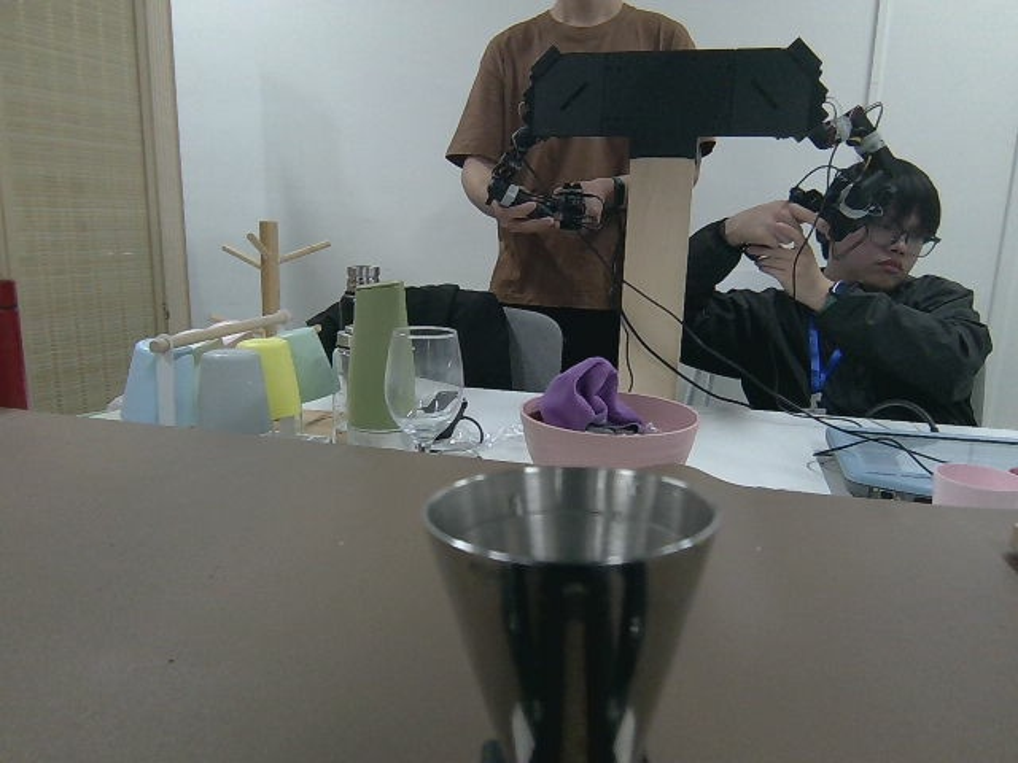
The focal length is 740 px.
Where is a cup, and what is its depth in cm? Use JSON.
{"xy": [231, 382], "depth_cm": 74.0}
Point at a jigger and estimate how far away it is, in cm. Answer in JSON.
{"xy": [570, 565], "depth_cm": 16.8}
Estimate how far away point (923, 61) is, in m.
2.189
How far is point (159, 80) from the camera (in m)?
1.926
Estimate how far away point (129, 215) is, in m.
1.824
